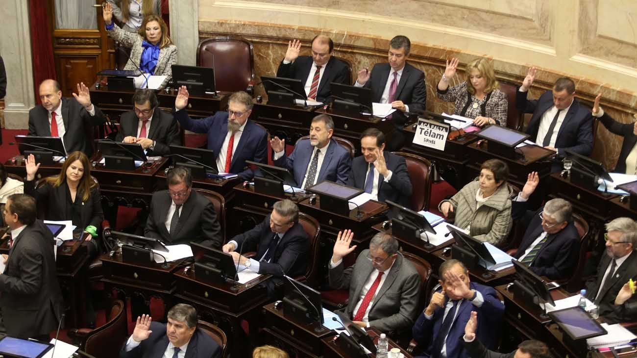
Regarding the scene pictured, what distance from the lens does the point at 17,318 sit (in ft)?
38.0

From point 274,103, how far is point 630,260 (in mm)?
5849

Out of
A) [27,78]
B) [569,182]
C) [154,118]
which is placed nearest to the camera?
[569,182]

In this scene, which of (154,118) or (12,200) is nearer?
(12,200)

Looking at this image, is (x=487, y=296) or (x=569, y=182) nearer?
(x=487, y=296)

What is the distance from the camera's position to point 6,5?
18187 millimetres

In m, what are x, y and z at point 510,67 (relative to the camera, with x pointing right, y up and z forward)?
(1.81, 1.05, 16.05)

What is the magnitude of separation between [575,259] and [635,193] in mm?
667

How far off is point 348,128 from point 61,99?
8.54 ft

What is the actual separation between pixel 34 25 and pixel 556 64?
19.8 feet

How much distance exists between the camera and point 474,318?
1009 cm

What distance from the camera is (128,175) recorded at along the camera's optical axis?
1402 cm

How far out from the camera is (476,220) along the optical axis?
1262cm

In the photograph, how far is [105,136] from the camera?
56.9ft

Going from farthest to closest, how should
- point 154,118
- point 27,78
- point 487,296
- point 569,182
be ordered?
point 27,78
point 154,118
point 569,182
point 487,296

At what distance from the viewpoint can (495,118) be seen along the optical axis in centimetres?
1518

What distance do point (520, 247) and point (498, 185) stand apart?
23.5 inches

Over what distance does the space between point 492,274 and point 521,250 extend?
83 cm

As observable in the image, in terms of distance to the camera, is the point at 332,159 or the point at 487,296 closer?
the point at 487,296

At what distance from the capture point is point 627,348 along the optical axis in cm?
966

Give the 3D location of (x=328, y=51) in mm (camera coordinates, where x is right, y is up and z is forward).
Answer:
(99, 1257, 16781)

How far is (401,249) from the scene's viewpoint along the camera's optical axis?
1219cm

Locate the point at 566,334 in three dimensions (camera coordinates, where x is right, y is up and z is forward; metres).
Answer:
(1.41, -0.88, 9.72)
